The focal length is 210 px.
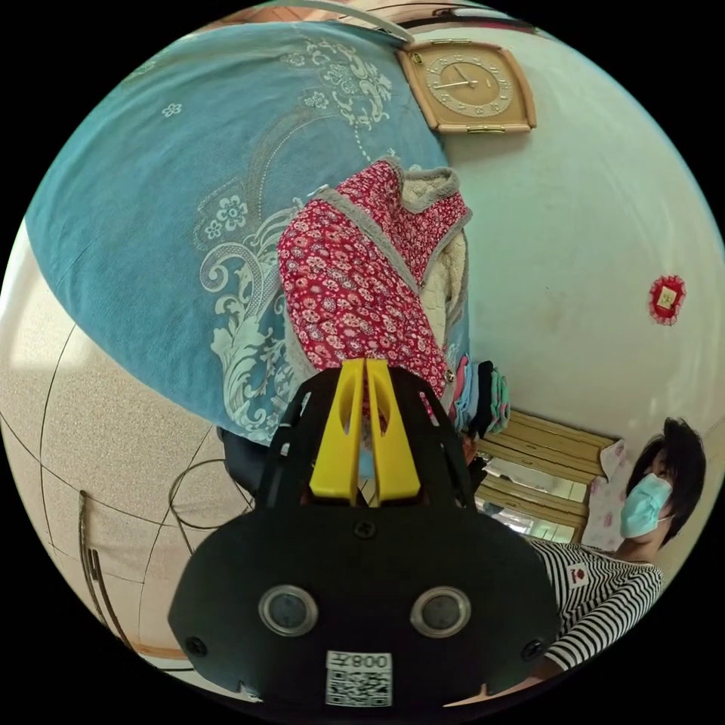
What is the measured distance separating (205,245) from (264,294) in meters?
0.105

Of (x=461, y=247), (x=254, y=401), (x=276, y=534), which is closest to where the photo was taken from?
(x=276, y=534)

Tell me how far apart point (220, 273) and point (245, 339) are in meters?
0.094

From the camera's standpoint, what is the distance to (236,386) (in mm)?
264

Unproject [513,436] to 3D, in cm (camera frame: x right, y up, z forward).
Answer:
(145.1, -65.5, 167.4)

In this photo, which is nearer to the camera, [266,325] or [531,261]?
[266,325]

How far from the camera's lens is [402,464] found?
6.9cm

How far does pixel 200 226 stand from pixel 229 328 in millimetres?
137

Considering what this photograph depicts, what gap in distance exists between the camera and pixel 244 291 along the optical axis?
243 mm

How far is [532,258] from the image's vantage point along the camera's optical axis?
2.445 feet

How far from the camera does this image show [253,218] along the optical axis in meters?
0.216

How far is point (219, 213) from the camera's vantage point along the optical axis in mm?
180

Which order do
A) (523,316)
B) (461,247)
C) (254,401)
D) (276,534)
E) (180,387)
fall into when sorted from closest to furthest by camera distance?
(276,534)
(180,387)
(254,401)
(461,247)
(523,316)

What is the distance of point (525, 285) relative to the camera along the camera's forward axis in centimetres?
87.6

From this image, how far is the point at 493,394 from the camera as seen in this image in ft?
3.870

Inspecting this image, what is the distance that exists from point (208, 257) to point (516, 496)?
8.665 feet

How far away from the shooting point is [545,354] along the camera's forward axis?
44.25 inches

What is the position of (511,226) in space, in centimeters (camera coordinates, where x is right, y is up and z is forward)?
(67.2, 64.5, 68.7)

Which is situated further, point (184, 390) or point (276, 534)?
point (184, 390)

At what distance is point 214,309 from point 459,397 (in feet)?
4.278

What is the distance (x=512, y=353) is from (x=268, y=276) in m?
1.601

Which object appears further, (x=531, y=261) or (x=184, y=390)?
(x=531, y=261)

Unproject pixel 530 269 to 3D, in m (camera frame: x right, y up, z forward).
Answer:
(0.838, 0.494, 0.794)
